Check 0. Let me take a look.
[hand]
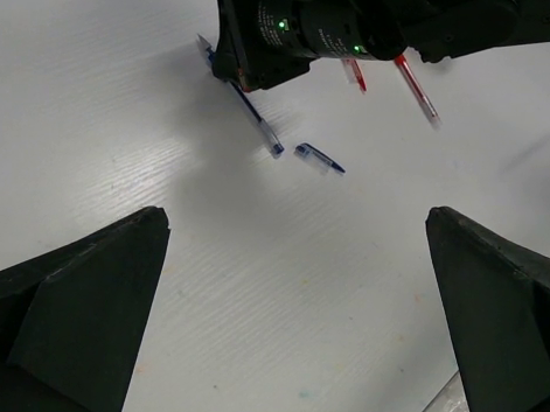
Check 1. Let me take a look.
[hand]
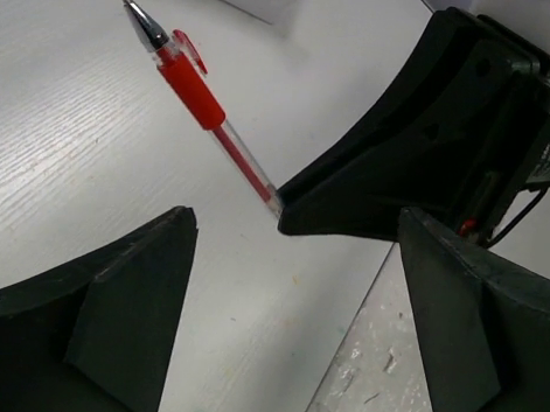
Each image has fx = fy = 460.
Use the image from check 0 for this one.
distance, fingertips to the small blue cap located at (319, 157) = 11 inches.
